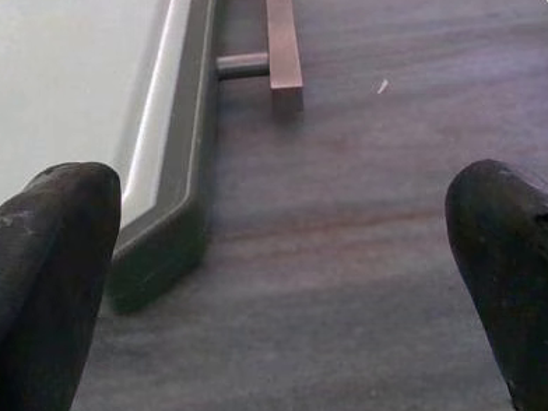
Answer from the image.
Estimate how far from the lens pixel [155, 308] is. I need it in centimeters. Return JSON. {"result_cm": 14.9}
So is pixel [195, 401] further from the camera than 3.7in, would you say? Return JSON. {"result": true}
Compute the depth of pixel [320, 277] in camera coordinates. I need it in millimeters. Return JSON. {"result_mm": 155}
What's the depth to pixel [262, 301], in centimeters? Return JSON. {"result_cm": 15.0}
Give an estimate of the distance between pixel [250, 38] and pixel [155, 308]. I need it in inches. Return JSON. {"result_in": 5.2}
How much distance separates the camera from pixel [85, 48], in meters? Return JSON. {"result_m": 0.210}
